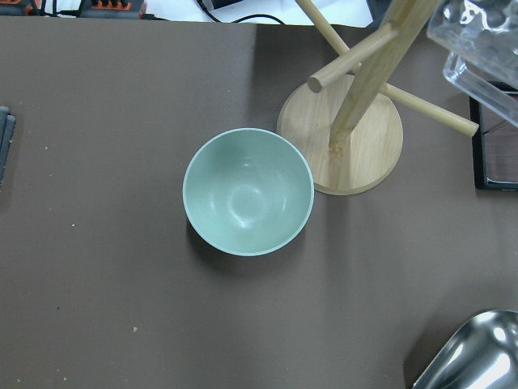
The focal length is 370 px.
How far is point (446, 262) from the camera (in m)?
0.43
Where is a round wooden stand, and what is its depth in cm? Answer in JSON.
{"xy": [357, 154], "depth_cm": 44.2}
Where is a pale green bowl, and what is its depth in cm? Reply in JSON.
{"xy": [247, 193], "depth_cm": 43.5}
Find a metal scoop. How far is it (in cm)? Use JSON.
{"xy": [474, 352], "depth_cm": 38.7}
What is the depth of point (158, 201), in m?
0.44
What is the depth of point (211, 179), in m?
0.42
